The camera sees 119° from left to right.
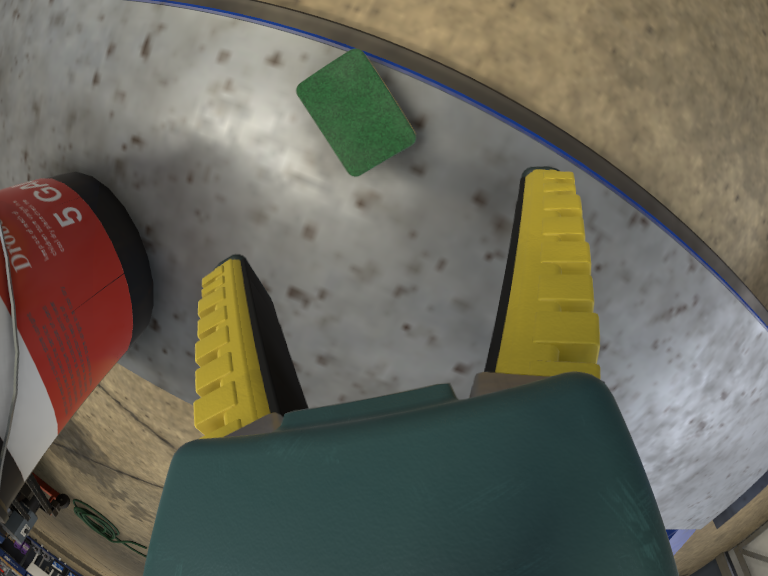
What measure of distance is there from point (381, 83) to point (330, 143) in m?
0.065

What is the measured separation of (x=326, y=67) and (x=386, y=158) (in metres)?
0.091

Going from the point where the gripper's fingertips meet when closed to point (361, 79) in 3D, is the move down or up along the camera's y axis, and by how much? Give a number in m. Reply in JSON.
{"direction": "up", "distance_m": 0.147}

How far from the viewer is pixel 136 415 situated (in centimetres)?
99.6

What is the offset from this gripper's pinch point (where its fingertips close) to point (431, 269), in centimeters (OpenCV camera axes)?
(4.7, 0.0, 22.3)

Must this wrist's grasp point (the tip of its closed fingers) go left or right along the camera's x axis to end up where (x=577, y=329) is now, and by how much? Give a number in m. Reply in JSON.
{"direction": "right", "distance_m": 0.037}

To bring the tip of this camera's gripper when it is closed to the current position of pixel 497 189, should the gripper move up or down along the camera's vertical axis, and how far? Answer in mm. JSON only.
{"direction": "up", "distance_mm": 73}

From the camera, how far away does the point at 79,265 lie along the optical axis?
0.273 metres

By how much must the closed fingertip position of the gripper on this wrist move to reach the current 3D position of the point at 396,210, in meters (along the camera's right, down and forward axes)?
(0.011, -0.054, 0.200)

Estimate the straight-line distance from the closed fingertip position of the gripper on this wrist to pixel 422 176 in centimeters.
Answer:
20.5

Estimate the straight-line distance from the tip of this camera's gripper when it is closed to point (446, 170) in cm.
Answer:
20.8

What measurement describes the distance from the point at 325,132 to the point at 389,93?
2.40 inches

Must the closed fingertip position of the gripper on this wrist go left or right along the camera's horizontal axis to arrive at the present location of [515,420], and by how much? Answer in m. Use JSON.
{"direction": "right", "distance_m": 0.017}

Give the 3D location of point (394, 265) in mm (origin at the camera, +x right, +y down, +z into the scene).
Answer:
(10, -22, 364)

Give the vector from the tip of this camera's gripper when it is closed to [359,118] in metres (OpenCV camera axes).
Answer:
(-0.020, -0.118, 0.137)

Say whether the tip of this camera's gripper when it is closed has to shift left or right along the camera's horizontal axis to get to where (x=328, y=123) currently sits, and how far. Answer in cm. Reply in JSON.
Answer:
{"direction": "left", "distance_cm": 4.5}

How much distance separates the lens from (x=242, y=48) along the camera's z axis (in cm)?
27.9

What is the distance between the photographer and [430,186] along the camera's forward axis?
0.327 m

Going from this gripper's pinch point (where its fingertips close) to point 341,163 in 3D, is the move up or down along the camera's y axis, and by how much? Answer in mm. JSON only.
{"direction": "up", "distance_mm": 96}

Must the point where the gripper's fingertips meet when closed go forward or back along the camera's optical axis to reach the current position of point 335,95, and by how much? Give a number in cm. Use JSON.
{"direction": "forward", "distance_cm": 12.9}
